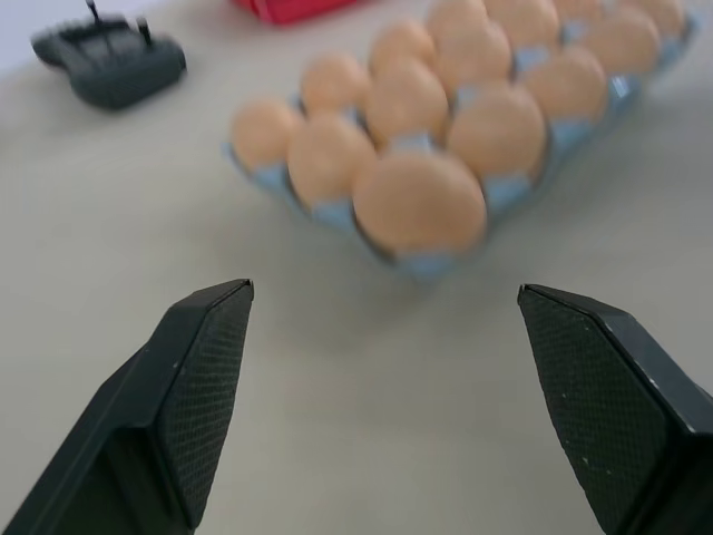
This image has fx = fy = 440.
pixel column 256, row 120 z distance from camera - 196mm
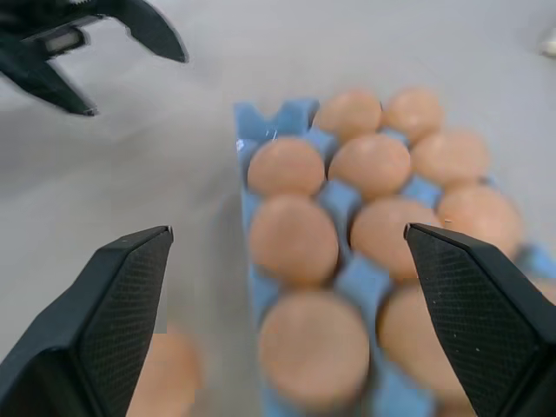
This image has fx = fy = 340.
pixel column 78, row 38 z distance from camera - 226mm
